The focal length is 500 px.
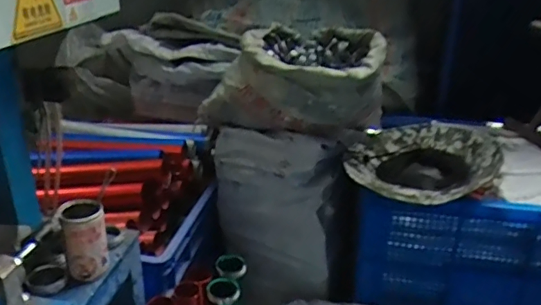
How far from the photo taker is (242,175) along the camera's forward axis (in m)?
1.239

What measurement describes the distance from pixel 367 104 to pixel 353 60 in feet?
0.449

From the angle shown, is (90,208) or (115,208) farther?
(115,208)

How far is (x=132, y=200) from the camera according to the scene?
1.063m

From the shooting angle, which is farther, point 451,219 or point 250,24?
point 250,24

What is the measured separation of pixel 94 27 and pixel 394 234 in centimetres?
113.4

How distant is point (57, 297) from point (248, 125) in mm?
626

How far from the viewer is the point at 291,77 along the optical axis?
111.5 cm

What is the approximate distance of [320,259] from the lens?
4.091 feet

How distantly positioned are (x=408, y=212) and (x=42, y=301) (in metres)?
0.716

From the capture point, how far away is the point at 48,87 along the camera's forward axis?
2.591 feet

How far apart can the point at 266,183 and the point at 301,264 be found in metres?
0.230

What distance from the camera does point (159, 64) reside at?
145.6 centimetres

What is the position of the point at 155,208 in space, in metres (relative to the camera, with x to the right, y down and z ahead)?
(-0.256, 0.125, 1.122)

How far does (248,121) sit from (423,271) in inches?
20.96

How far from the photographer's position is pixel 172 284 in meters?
1.059

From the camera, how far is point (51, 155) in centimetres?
98.5

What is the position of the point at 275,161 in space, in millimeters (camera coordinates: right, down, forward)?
(12, 22, 1206)

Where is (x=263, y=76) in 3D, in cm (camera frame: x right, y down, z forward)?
(-1.5, -17.4, 114.8)

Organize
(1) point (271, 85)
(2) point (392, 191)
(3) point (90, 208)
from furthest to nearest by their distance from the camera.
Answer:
(1) point (271, 85)
(2) point (392, 191)
(3) point (90, 208)

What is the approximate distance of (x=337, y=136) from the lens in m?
1.187

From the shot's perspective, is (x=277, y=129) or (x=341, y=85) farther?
(x=277, y=129)

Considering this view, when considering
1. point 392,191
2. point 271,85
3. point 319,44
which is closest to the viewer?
point 392,191
